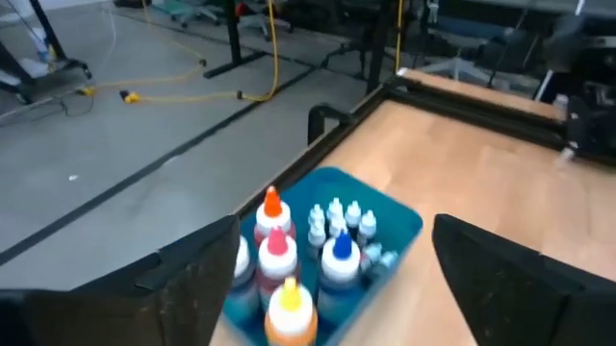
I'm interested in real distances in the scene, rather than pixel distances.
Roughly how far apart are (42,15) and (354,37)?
2.471 metres

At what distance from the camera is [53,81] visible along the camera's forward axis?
2339mm

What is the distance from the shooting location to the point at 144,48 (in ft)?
9.826

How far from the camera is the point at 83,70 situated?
2.414 meters

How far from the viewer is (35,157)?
1.723 meters

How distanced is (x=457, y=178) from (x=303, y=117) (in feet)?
5.723

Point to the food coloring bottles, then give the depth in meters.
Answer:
(289, 263), 0.221 meters

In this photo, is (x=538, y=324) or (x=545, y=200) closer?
(x=538, y=324)

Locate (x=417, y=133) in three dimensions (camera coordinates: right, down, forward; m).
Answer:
(0.181, -0.074, 0.529)

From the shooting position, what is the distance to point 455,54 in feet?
8.590

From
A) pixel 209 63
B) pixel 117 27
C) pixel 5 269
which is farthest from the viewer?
pixel 117 27

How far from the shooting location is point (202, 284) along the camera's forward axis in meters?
0.080

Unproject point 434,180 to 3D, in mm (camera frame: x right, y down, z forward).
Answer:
(174, 5, 438)

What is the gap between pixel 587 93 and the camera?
1.855ft

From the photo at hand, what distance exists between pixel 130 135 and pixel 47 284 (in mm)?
1015

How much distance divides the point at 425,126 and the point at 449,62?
234.9 centimetres

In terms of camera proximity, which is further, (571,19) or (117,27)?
(117,27)

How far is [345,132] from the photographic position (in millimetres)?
506
